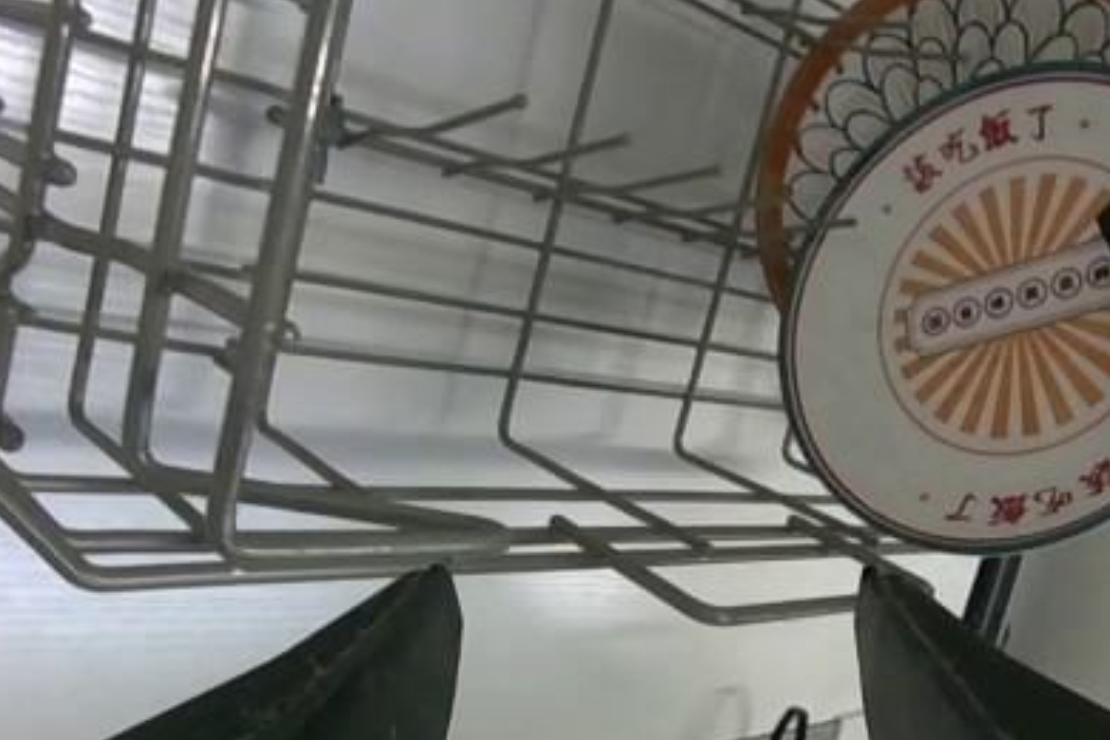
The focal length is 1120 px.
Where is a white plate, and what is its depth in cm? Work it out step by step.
Location: (980, 405)
Edge pixels: (953, 548), (1070, 70)
Size in the image = √((1070 - 953)² + (548 - 70)²) = 492 px
Real size ≈ 19.0 cm
Depth = focal length × real size / size in the image = 1120 × 19.0 / 492 = 43.3 cm
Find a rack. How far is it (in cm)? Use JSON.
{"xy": [209, 368], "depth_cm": 40.8}
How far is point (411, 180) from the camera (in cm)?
43.2
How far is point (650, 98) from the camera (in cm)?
51.0
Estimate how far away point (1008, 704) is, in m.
0.094
